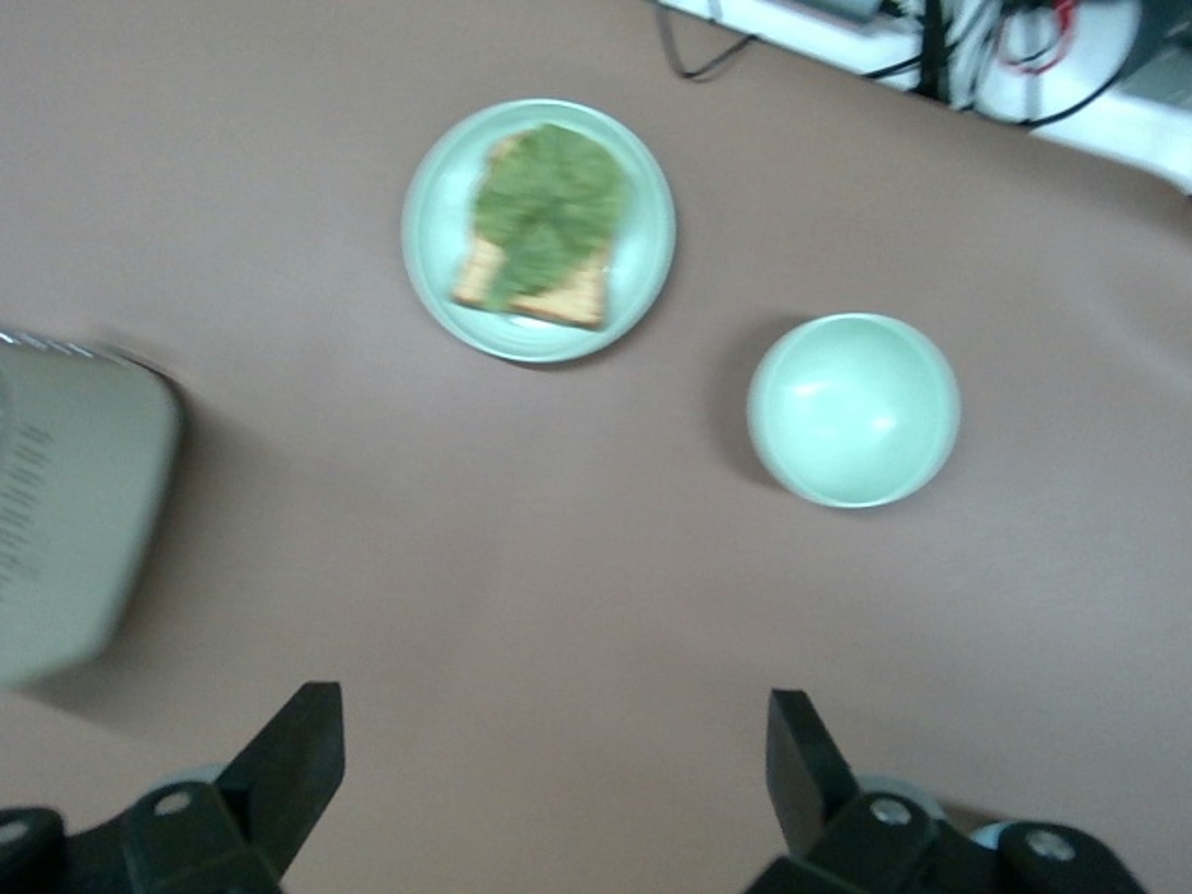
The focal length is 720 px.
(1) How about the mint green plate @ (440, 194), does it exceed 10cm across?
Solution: yep
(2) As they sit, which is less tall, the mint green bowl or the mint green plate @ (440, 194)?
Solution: It's the mint green plate.
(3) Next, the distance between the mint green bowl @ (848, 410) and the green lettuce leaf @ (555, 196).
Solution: Around 27.2cm.
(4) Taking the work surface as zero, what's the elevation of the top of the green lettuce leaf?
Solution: Its top is 4.1cm up.
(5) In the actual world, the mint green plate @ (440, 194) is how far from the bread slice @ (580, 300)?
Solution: Looks like 14.0cm.
